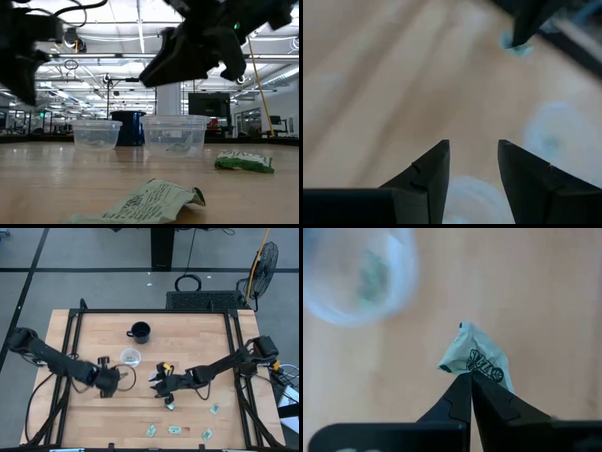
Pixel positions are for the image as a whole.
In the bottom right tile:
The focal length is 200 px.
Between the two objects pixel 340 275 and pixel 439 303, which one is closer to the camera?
pixel 439 303

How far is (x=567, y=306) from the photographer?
0.534 ft

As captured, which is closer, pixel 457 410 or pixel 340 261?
pixel 457 410

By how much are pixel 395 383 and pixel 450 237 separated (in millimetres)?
151

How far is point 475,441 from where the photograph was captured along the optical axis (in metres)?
0.181

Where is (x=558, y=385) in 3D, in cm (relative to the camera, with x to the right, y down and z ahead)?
(8.7, 3.7, 16.4)

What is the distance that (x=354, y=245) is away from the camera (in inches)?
8.52

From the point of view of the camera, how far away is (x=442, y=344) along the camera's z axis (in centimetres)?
19.0

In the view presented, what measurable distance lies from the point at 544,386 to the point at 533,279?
0.293ft

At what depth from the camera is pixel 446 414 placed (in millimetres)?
61

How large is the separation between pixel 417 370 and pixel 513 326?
0.323 ft

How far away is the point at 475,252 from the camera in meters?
0.182

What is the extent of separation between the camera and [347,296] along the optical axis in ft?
0.718

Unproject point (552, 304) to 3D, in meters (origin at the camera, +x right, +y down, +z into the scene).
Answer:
(0.082, -0.029, 0.166)

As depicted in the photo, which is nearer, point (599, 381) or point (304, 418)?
point (599, 381)

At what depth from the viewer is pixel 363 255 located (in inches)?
8.34

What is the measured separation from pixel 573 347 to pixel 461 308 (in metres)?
0.098
